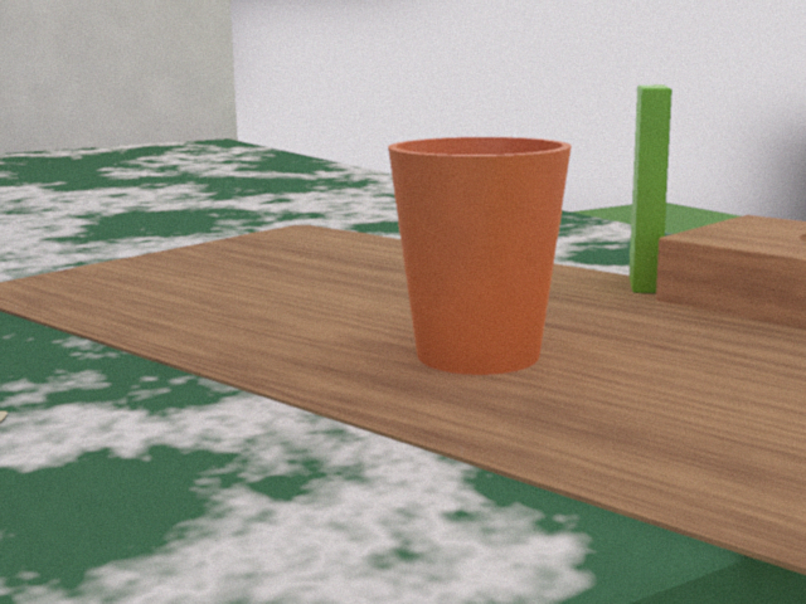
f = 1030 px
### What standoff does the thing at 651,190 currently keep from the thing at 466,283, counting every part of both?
8.9 cm.

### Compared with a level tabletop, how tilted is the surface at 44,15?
90 degrees.

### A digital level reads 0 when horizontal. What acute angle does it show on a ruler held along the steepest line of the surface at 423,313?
83 degrees.

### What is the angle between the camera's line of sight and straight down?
75 degrees.

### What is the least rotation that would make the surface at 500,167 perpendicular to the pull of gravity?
83 degrees.

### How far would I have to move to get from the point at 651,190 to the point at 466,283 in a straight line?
15.2 cm.

